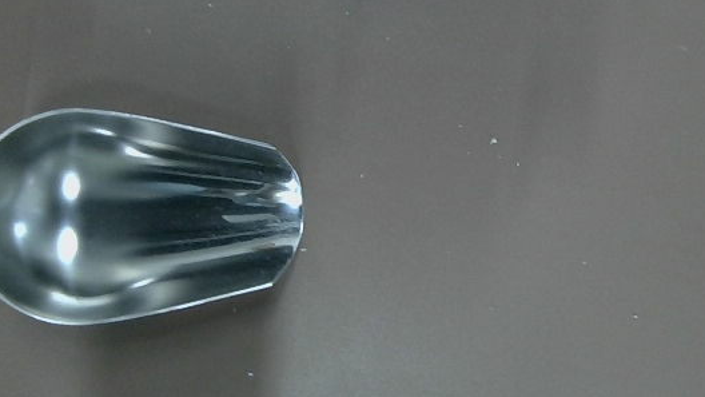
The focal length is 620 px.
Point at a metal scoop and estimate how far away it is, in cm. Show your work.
Pixel: (102, 217)
Opposite edges: (128, 115), (128, 318)
Size in pixels = 318 - 115 = 203 px
True size ≈ 9.5 cm
Depth = focal length · true size / size in pixels = 620 · 9.5 / 203 = 29.0 cm
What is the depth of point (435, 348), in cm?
33.0
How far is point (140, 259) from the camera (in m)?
0.302
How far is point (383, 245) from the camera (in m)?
0.326
